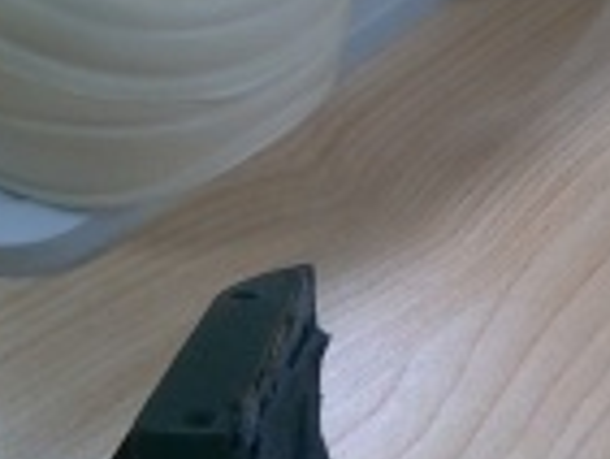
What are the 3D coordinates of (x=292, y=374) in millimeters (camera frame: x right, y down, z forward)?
(-1, 14, 92)

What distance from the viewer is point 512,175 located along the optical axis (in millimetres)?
222

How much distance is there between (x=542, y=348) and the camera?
19.8 cm

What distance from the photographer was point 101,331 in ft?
0.612

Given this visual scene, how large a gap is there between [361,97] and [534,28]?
56 millimetres

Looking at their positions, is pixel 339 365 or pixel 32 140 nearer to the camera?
pixel 32 140

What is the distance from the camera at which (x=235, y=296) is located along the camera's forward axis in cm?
10.3

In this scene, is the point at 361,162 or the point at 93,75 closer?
the point at 93,75

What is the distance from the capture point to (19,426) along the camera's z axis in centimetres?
17.5

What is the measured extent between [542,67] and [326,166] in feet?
0.223

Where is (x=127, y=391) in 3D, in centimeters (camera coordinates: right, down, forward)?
(-3.3, 3.1, 18.1)

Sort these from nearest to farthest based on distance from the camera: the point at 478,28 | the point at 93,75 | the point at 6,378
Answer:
the point at 93,75
the point at 6,378
the point at 478,28

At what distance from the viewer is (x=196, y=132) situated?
0.167m

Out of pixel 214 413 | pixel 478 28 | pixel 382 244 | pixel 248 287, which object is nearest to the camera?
pixel 214 413

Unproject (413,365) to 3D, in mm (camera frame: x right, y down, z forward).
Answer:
(23, 28, 192)

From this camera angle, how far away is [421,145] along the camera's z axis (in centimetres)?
22.2

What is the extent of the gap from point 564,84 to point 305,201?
0.262ft

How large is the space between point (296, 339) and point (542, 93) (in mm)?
160

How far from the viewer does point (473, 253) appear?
0.209 meters

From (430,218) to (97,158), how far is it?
77mm

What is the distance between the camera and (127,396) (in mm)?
180

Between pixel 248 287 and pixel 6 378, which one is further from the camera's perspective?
pixel 6 378
